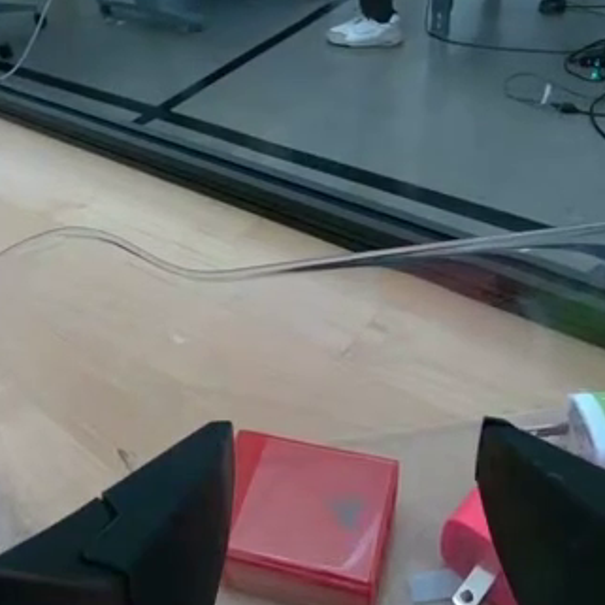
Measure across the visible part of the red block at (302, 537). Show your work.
Real size ~ 4.9 cm
Opposite edges: (289, 603), (321, 446)
Size in the image = sqrt((321 - 289)**2 + (603 - 446)**2) = 160 px
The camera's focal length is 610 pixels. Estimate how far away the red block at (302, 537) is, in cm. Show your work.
Distance from the camera = focal length * real size / size in the image = 610 * 4.9 / 160 = 18.7 cm
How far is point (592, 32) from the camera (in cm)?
232.9
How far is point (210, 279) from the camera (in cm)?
30.6
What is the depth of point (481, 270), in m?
0.276
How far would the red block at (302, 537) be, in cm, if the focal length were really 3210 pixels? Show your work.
Distance from the camera = focal length * real size / size in the image = 3210 * 4.9 / 160 = 98.3 cm
